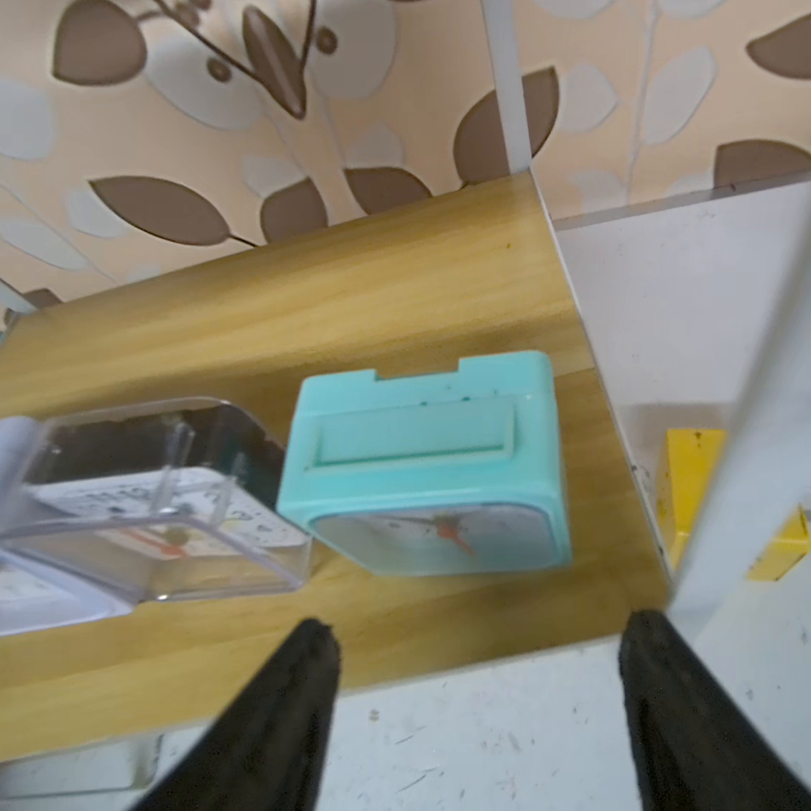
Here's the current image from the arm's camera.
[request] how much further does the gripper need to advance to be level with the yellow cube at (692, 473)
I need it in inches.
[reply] Approximately 5.5 inches.
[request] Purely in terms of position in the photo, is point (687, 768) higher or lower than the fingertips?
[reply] Lower.
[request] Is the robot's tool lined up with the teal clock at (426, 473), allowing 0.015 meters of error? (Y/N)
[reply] N.
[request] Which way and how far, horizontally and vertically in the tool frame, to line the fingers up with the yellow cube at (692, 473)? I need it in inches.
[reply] 4.4 inches right, then 2.6 inches down.
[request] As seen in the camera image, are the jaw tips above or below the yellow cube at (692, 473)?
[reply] Below.
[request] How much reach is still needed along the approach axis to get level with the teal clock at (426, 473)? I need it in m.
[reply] Approximately 0.019 meters.
